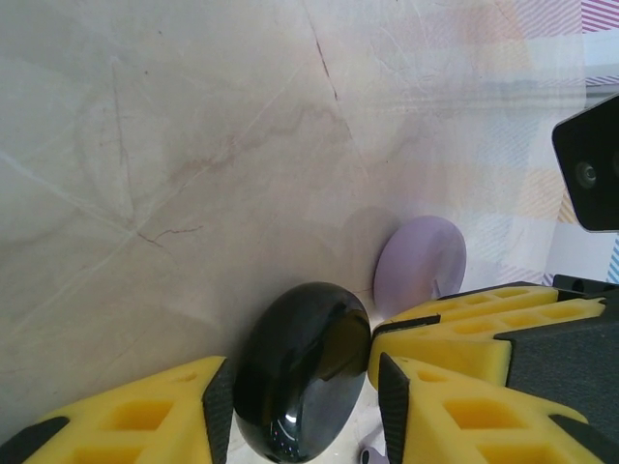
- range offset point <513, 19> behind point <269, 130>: 14 centimetres
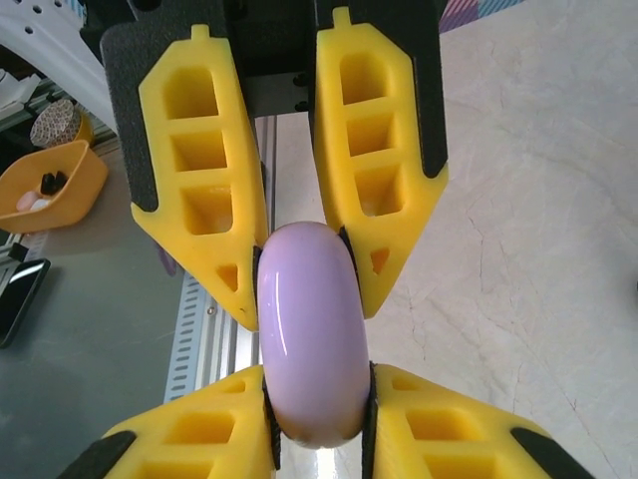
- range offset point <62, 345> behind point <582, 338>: 24 centimetres
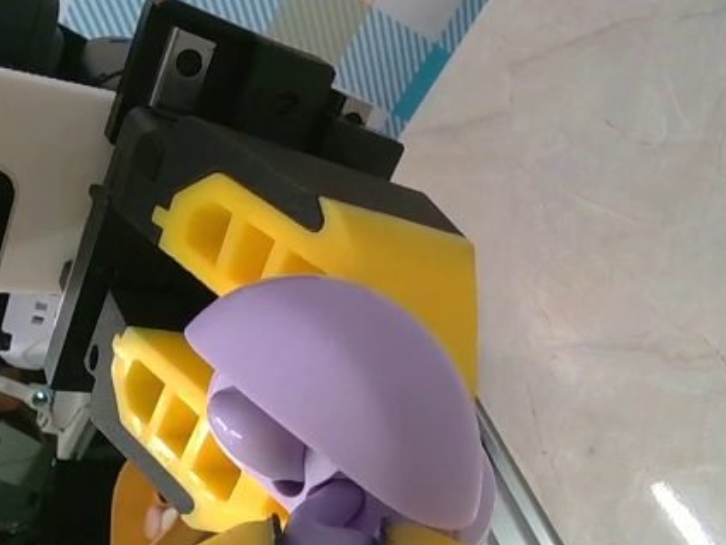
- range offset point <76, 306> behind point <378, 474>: 7 centimetres
